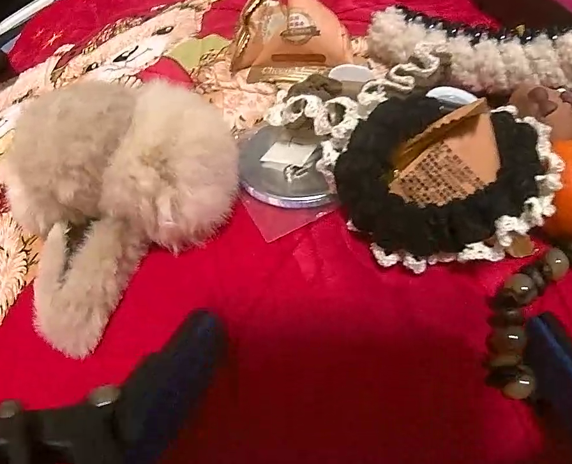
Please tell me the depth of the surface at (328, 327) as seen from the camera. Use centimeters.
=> It's 11.2 centimeters away.
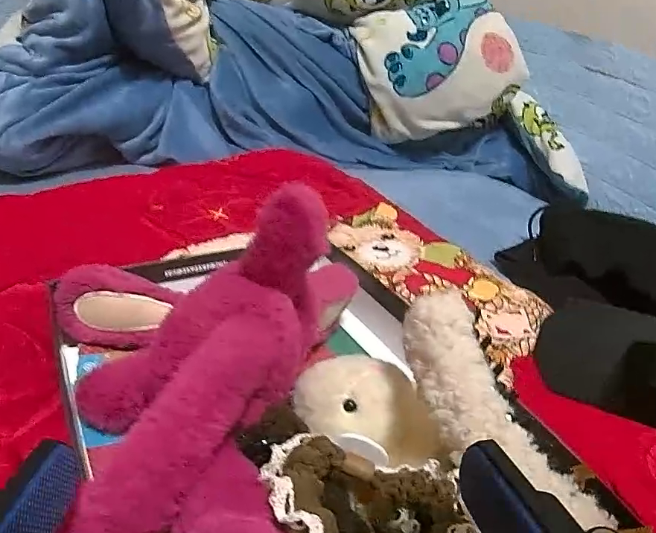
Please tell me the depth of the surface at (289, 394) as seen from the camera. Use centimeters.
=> It's 18.3 centimeters away.
